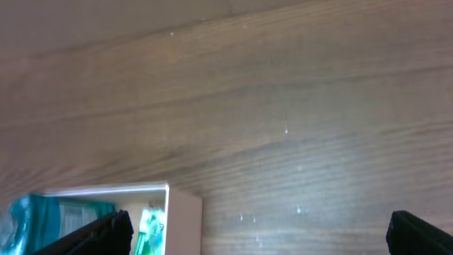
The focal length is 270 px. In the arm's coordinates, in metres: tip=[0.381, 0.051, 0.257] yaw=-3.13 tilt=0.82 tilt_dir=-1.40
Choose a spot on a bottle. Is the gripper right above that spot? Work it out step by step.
Bottle: at (42, 218)
Where the gripper would land: (292, 233)
Gap right in the picture ≈ -0.249 m
Gap up in the picture ≈ 0.010 m
Picture right, in the arm's axes = (cos(yaw), sin(yaw)) = (cos(-3.13), sin(-3.13)) = (-1.000, -0.012)
Picture up, in the arm's axes = (-sin(yaw), cos(yaw)) = (0.012, -1.000)
Move = gap right × picture right + gap up × picture up = -0.249 × (-1.000, -0.012) + 0.010 × (0.012, -1.000) = (0.249, -0.007) m
Target = tip + move = (0.381, 0.051) + (0.249, -0.007) = (0.630, 0.044) m
Distance to move = √(0.249² + (-0.007)²) = 0.249 m
Lined up (within 0.02 m)? 0.249 ≥ 0.02, so no
